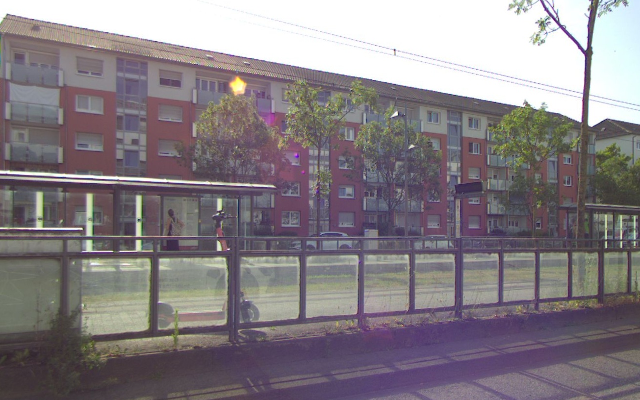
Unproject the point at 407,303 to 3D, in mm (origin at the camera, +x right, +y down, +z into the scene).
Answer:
(1024, 1170, 5562)

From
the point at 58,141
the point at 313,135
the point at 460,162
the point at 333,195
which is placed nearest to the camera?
the point at 313,135

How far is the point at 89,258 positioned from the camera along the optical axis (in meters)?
4.13

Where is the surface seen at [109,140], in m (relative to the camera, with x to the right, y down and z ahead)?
(-15.61, -4.17, 36.83)

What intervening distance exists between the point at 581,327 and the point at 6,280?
6.42m

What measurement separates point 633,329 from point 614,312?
796 millimetres

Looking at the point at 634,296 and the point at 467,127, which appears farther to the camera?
the point at 467,127

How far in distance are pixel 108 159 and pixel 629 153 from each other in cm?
6657

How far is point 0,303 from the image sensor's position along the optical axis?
399 cm

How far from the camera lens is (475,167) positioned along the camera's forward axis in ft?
175

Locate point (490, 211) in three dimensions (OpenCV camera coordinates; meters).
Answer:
(19.51, 1.24, 54.28)

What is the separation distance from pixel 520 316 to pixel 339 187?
39.9 m

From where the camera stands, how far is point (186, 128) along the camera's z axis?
39.4m

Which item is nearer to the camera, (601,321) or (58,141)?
(601,321)

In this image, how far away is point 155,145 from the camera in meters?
38.3

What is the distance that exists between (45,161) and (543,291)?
3667 cm

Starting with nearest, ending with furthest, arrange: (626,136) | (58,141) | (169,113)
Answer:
(58,141), (169,113), (626,136)

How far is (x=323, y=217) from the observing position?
44.7 meters

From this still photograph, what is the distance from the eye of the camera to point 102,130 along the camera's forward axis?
120 ft

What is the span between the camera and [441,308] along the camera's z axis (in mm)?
6174

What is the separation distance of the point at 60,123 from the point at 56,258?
35910mm

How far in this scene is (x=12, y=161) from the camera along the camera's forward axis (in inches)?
1374

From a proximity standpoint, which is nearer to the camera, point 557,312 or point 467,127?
point 557,312
